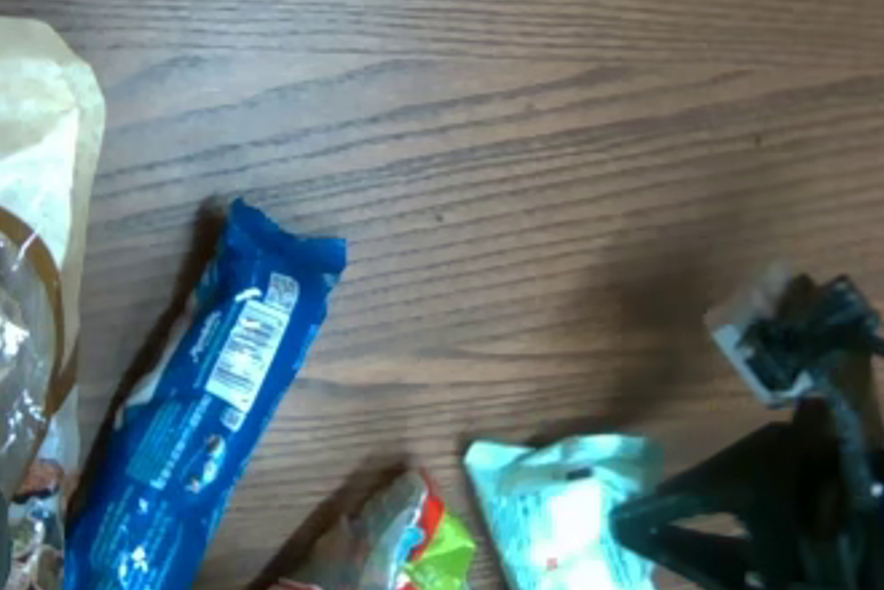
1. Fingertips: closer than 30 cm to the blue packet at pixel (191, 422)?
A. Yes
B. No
A.
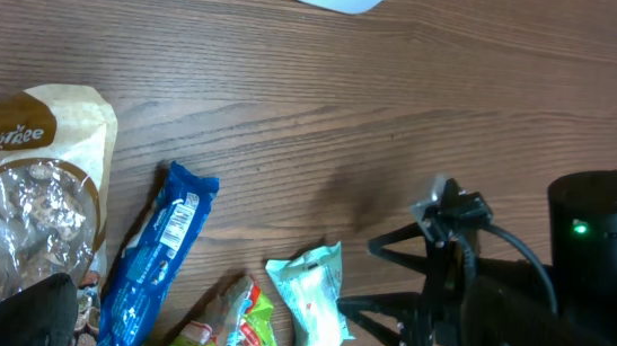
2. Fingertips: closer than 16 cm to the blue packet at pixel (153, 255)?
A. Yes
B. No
B.
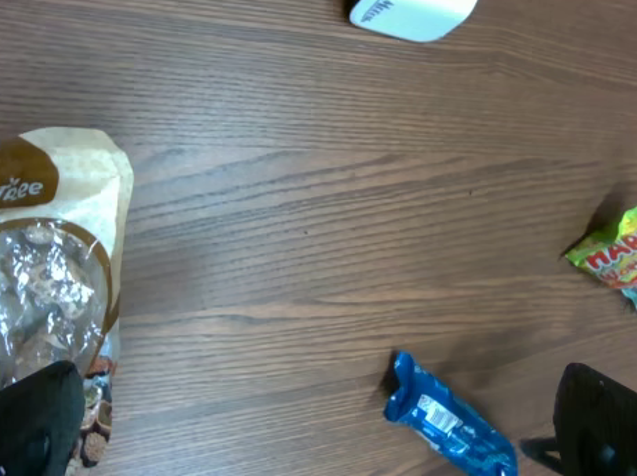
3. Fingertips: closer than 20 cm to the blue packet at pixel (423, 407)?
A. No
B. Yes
A.
